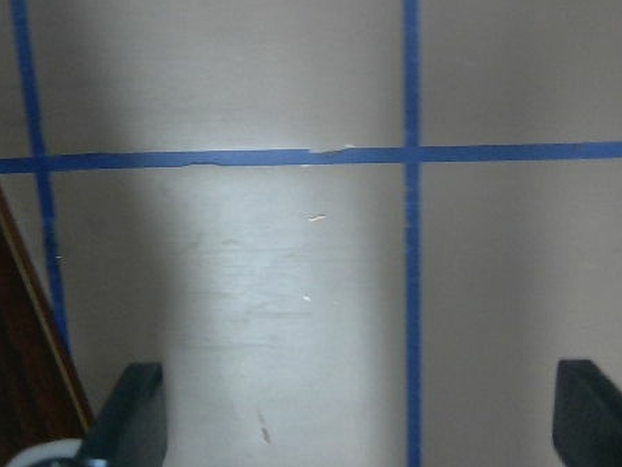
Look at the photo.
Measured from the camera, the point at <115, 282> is 433 mm away.
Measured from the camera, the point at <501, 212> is 403 mm away.
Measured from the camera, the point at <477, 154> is 396 mm away.
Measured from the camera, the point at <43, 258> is 432 mm away.
